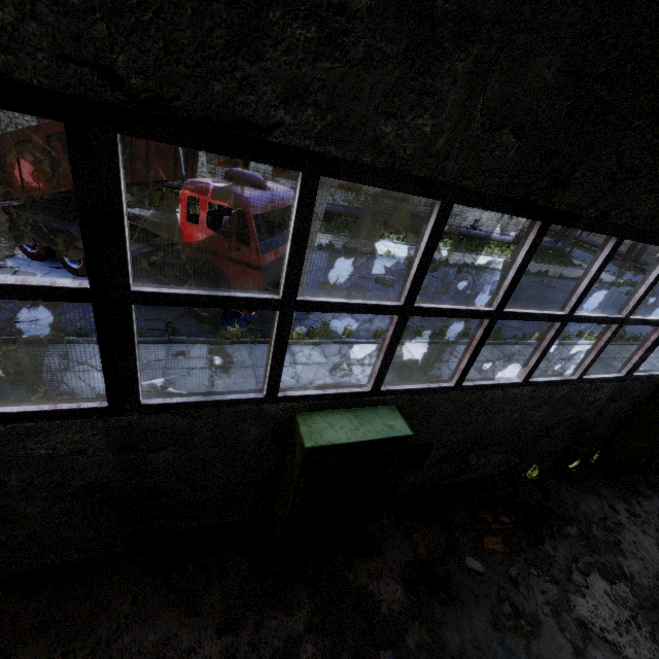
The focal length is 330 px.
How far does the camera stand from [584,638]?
15.4ft

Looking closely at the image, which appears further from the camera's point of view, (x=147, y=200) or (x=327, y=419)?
(x=147, y=200)

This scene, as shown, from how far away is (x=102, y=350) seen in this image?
2697 millimetres

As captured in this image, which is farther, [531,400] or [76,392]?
[76,392]

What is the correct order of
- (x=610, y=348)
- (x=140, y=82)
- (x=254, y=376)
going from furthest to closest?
(x=610, y=348) > (x=254, y=376) > (x=140, y=82)

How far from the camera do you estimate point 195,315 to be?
928 cm

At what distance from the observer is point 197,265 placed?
27.4 ft

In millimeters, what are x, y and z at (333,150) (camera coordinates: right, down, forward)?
(26, -1288, 2375)

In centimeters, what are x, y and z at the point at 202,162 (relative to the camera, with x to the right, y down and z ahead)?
(-858, -1129, 2223)

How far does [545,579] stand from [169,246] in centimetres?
1115

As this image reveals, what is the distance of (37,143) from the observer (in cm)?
807

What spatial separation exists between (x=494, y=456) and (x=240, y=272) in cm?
679

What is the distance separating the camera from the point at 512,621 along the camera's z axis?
4.68 meters

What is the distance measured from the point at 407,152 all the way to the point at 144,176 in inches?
339

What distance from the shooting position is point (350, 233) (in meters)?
22.3

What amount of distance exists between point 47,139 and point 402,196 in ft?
118

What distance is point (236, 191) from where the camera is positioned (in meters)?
7.55

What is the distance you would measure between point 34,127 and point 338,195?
2082 cm

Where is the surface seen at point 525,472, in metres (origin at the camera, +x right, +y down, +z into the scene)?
(4.17, 3.03, 7.00)

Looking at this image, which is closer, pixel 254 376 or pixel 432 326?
pixel 254 376

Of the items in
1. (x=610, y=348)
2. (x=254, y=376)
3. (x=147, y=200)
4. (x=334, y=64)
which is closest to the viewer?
(x=334, y=64)

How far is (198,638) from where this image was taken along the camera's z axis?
3811mm

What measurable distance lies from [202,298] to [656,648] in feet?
25.8
